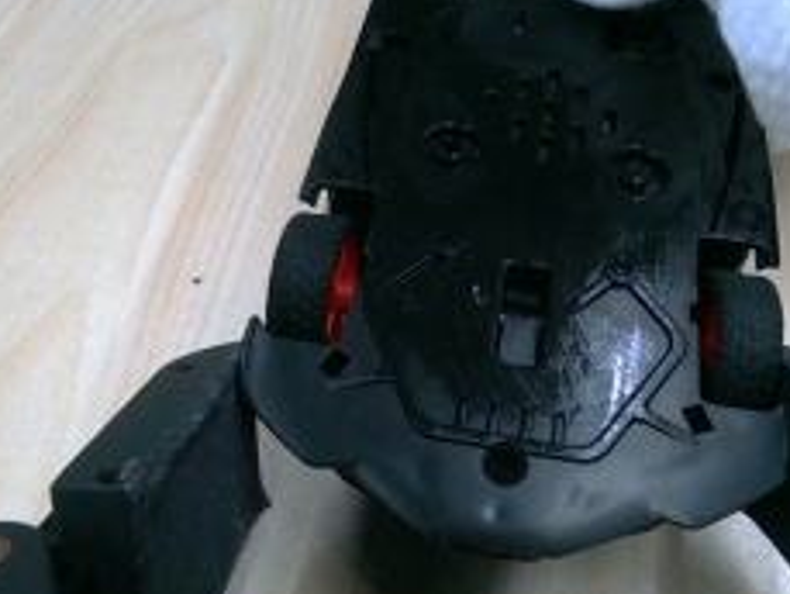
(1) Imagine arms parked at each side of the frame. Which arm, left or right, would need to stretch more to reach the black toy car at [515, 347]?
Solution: left
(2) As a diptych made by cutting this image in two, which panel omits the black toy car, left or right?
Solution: left
